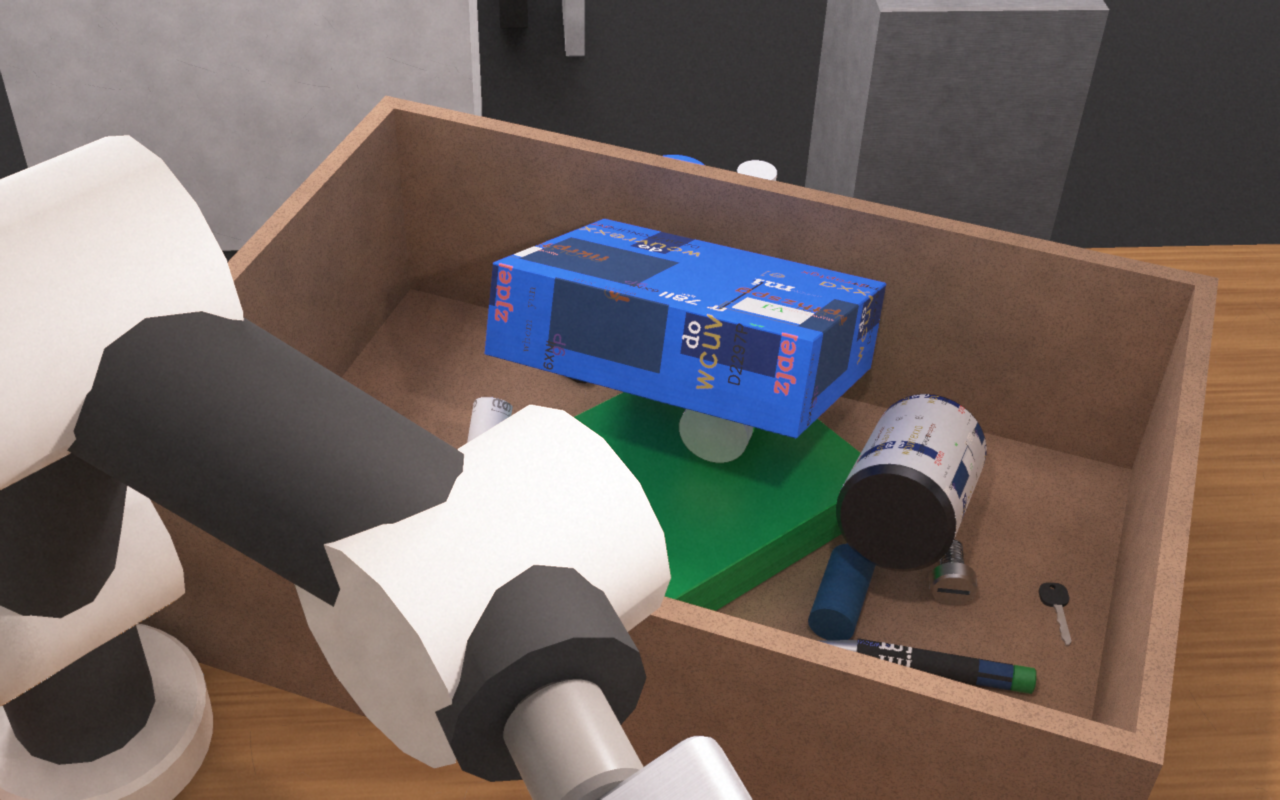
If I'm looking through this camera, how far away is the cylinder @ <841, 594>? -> ~95.5 cm
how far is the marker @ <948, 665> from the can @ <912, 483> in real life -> ~12.2 cm
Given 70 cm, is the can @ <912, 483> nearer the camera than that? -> No
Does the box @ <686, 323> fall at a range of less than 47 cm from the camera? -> No
